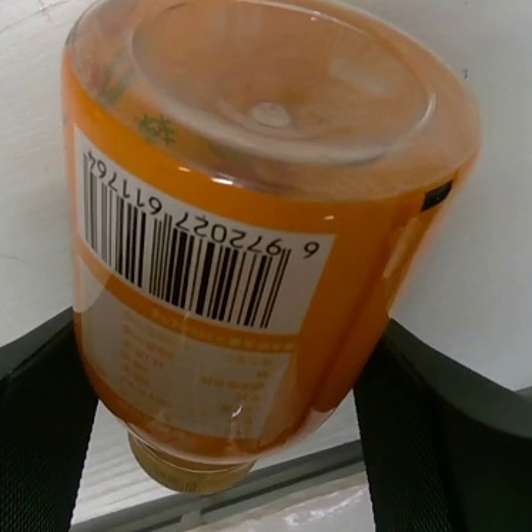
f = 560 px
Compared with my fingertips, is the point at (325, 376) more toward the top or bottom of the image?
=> bottom
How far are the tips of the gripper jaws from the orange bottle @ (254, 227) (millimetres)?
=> 73
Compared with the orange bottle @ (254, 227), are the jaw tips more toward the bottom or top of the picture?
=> bottom
